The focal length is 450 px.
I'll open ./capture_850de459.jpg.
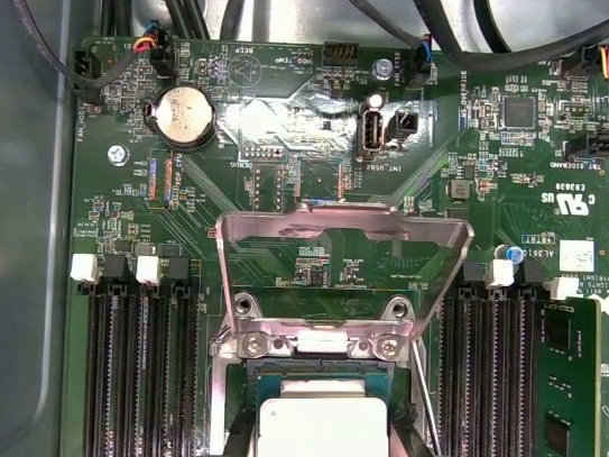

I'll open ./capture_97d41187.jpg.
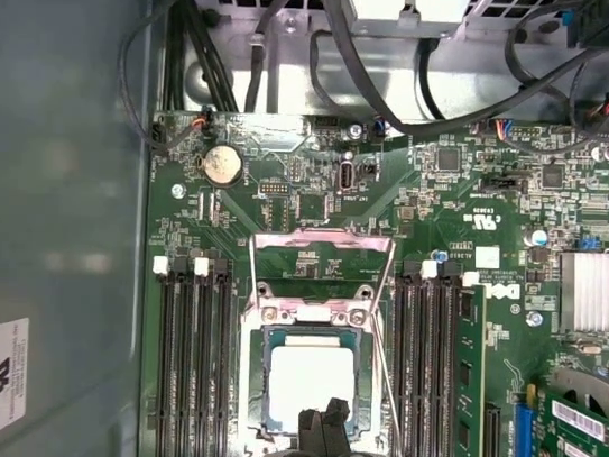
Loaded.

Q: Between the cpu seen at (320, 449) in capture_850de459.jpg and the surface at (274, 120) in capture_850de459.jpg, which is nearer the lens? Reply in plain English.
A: The cpu seen at (320, 449) in capture_850de459.jpg is the nearer one.
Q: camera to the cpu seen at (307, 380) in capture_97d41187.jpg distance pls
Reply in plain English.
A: Approximately 22.8 cm.
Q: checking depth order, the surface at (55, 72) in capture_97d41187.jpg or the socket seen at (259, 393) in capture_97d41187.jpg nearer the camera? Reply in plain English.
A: Closer: the surface at (55, 72) in capture_97d41187.jpg
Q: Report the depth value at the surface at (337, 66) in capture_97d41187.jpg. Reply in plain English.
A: Depth: 26.5 cm.
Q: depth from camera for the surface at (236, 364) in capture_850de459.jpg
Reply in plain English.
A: Roughly 15.5 cm from the viewpoint.
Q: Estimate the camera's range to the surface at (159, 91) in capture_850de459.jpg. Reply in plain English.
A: Roughly 16.1 cm.
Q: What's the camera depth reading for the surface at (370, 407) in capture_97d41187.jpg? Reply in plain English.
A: It's about 23.5 cm away.
